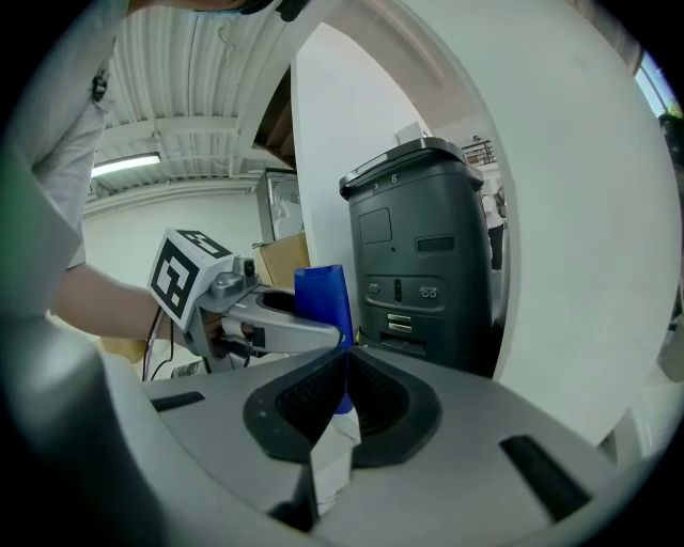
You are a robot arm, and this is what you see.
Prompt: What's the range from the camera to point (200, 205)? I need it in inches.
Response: 97.5

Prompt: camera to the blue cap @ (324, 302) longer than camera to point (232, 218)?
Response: No

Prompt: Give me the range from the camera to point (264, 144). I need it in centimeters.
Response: 190.1

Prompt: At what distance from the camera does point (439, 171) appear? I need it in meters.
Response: 0.413

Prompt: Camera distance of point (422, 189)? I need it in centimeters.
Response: 45.3

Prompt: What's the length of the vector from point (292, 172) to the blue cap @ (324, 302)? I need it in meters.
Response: 1.966

